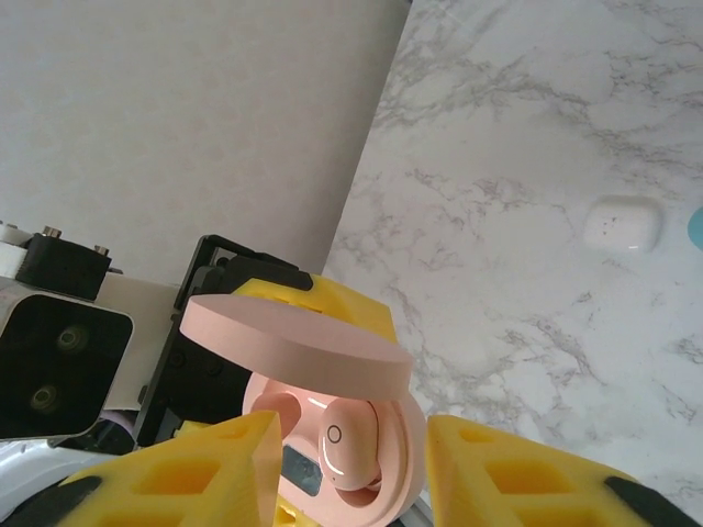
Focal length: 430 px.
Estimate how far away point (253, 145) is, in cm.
72.7
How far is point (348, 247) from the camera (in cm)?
73.5
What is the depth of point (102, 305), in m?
0.15
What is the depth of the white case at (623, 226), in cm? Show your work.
Real size ≈ 5.2 cm
Edges: (622, 252), (625, 195)
Size in the image = √((625 − 622)² + (252 − 195)²) = 57 px
Depth = focal length × real size ÷ size in the image = 430 × 5.2 ÷ 57 = 39.2 cm
